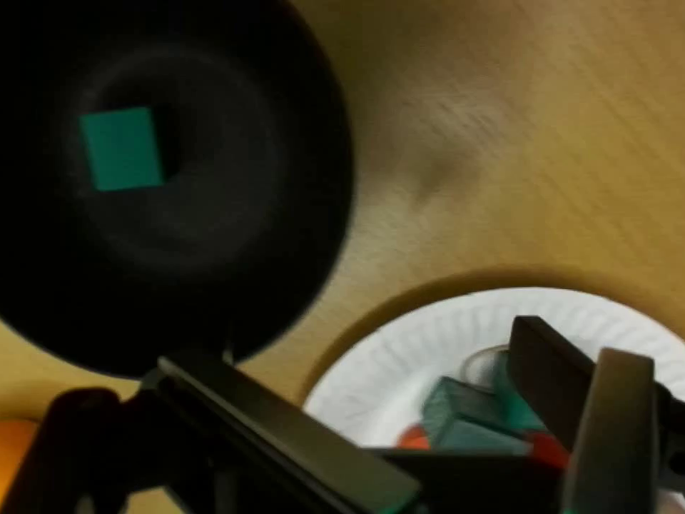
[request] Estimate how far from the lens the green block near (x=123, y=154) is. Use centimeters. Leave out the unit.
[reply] 22.6
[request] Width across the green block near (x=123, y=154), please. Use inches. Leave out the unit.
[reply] 1.2
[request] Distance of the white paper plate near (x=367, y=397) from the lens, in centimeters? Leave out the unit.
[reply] 28.2
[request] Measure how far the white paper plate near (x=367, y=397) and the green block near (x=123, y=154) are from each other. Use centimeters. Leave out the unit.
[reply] 17.5
